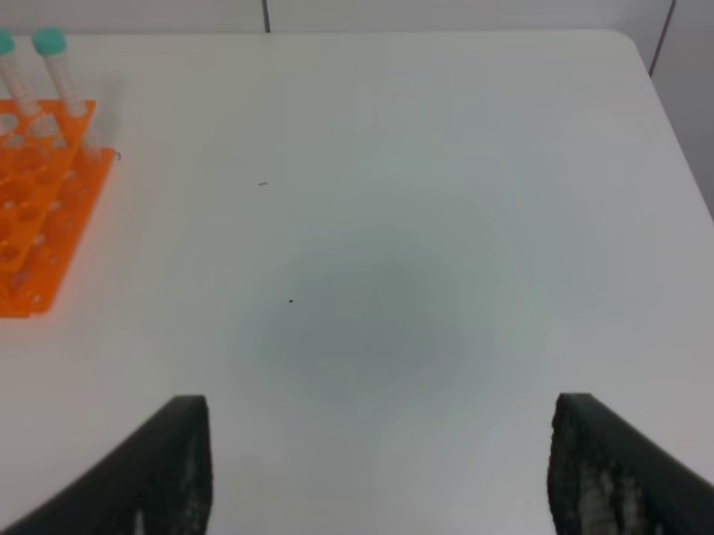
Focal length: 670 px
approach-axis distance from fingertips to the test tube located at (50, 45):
0.387 metres
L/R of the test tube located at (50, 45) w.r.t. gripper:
left
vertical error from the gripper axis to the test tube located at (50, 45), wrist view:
up 0.040 metres
